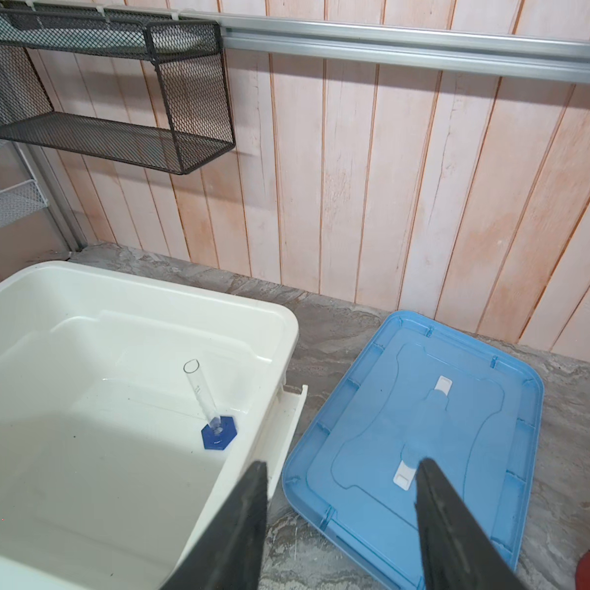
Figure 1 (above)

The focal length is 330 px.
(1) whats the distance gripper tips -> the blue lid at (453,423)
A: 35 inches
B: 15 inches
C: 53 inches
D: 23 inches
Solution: B
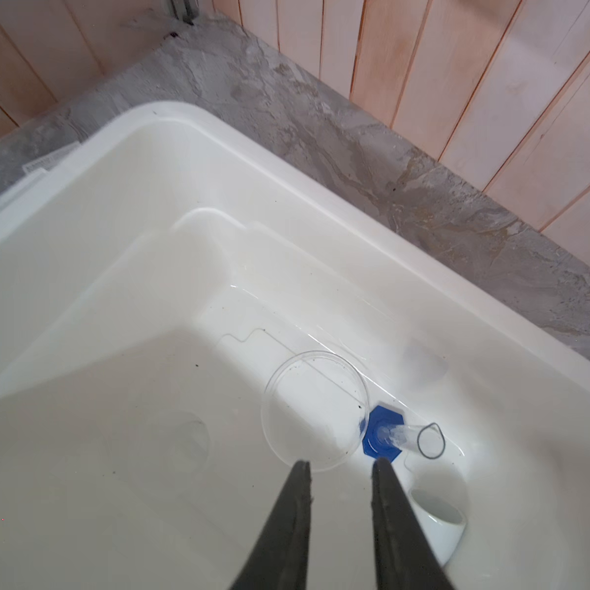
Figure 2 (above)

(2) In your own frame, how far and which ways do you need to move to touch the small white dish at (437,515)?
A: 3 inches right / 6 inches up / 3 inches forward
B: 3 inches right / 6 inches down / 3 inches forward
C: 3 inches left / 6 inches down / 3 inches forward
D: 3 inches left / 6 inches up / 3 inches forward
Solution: B
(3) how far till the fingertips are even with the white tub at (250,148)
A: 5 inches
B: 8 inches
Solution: A
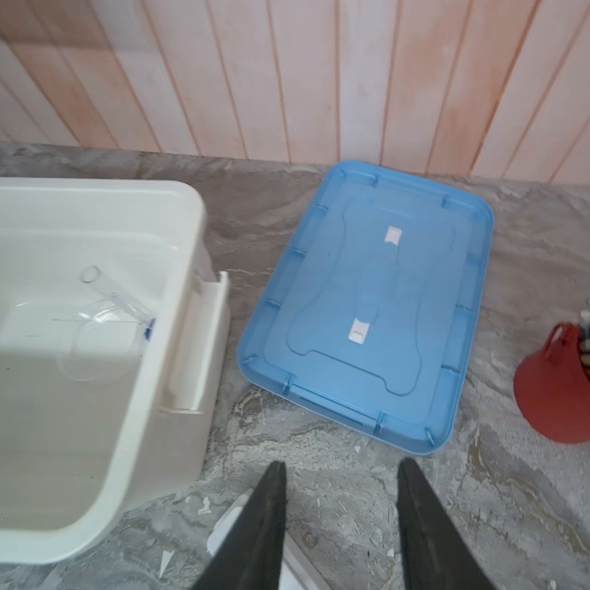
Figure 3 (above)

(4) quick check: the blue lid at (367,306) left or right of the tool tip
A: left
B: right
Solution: B
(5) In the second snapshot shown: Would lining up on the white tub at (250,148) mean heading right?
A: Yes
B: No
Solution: B
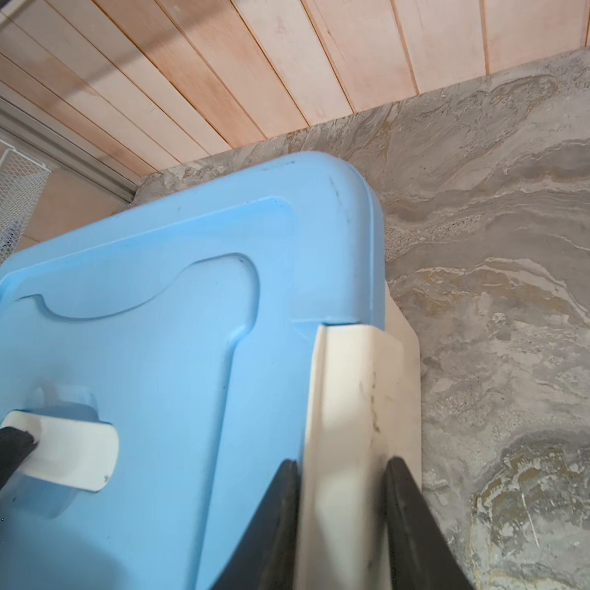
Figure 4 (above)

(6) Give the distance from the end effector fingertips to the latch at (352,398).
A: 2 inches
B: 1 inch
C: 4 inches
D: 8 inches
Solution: B
